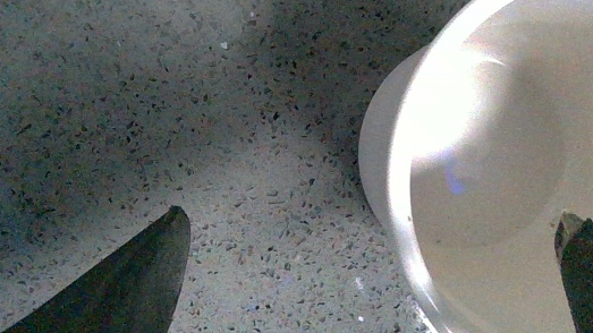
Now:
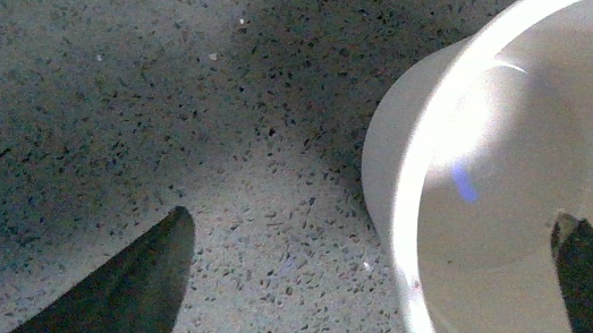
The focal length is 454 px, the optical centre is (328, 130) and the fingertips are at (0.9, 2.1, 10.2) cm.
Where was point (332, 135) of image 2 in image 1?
[332, 121]
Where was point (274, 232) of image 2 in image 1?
[276, 210]
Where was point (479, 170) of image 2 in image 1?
[466, 158]
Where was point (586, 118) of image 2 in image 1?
[565, 111]
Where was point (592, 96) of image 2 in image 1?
[570, 90]
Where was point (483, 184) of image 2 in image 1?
[470, 170]
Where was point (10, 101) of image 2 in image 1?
[33, 80]
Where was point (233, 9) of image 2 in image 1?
[244, 3]
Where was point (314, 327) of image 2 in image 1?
[310, 302]
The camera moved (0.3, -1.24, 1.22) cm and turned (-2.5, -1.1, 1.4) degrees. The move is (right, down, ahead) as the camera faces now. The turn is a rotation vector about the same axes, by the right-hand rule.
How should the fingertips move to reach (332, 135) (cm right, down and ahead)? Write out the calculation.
Same point in image 1: (332, 121)
Lens distortion: small
Without the rotation = (332, 121) rotated by (2.5, 1.1, -1.4) degrees = (340, 101)
Parallax in y = 101 - 135 = -34 px
Pixels from centre = 101 - 130 = -29 px
Depth = (focal length × move down - pixels from centre × move ahead) / parallax = (454 × (-1.24) - (-29) × 1.22) / (-34) = (-562.96 - (-35.38)) / (-34) = -527.58 / (-34) = 15.5 cm
Right of the camera = (x - centre x) × depth / focal length = (332 - 328) × 15.5 / 454 = 0.1 cm
Down from the camera = (y - centre y) × depth / focal length = (135 - 130) × 15.5 / 454 = 0.2 cm
From the fingertips = (right, down, depth) - fingertips = (0.1, 0.2, 15.5) - (0.9, 2.1, 10.2) = (-0.8, -1.9, 5.3) cm
If I closed now, would that point be between the fingertips? no
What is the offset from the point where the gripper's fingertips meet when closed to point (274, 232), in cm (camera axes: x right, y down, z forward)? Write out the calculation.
Same point in image 1: (276, 210)
Lens distortion: small
Without the rotation = (276, 210) rotated by (2.5, 1.1, -1.4) degrees = (287, 191)
Parallax in y = 191 - 232 = -41 px
Pixels from centre = 191 - 130 = 61 px
Depth = (focal length × move down - pixels from centre × move ahead) / parallax = (454 × (-1.24) - 61 × 1.22) / (-41) = (-562.96 - 74.42) / (-41) = -637.38 / (-41) = 15.5 cm
Right of the camera = (x - centre x) × depth / focal length = (274 - 328) × 15.5 / 454 = -1.8 cm
Down from the camera = (y - centre y) × depth / focal length = (232 - 130) × 15.5 / 454 = 3.5 cm
From the fingertips = (right, down, depth) - fingertips = (-1.8, 3.5, 15.5) - (0.9, 2.1, 10.2) = (-2.7, 1.4, 5.3) cm
If I closed now, would that point be between the fingertips? no
